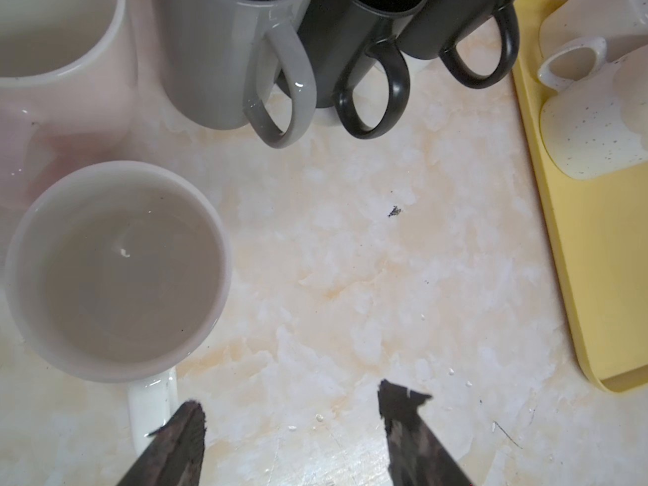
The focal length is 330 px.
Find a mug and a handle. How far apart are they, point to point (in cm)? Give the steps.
Mug: pixel (118, 251), depth: about 20.9 cm
Handle: pixel (383, 52), depth: about 19.7 cm
Difference across the image: about 19.7 cm
Depth difference = 20.9 - 19.7 = 1.2 cm
Distance = sqrt(difference across the image^2 + depth difference^2) = sqrt(19.7^2 + 1.2^2) = 19.7 cm
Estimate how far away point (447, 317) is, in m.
0.273
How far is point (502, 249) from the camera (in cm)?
30.3
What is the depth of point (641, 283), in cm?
34.7
